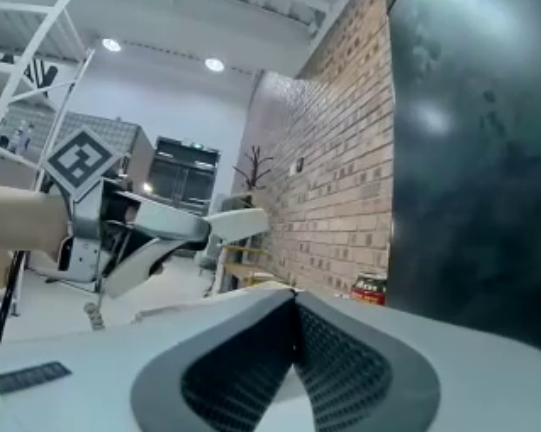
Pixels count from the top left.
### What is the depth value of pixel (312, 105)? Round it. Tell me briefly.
Roughly 1.7 m.

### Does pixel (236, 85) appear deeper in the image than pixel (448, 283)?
yes

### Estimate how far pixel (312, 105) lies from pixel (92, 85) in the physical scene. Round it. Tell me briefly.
Close to 5.7 m.

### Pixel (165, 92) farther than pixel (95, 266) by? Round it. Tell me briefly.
It's 4.9 m deeper.

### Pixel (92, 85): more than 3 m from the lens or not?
yes

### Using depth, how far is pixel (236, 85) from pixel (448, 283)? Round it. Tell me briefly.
6.1 m

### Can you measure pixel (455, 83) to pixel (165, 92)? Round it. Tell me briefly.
I'd say 6.1 m.

